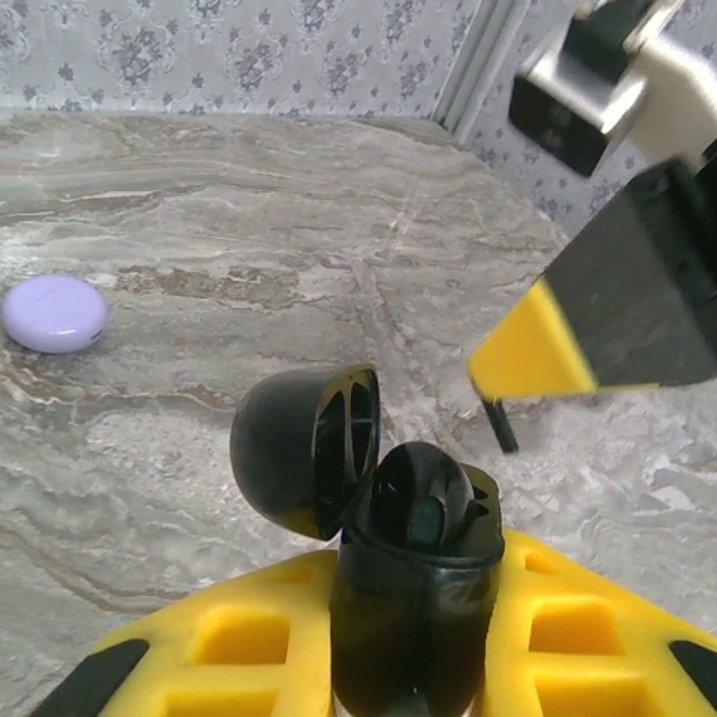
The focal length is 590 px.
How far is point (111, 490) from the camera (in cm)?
26.7
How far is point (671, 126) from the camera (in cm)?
17.5
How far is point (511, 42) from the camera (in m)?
0.73
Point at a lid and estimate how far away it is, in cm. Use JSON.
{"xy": [306, 429], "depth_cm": 6.8}
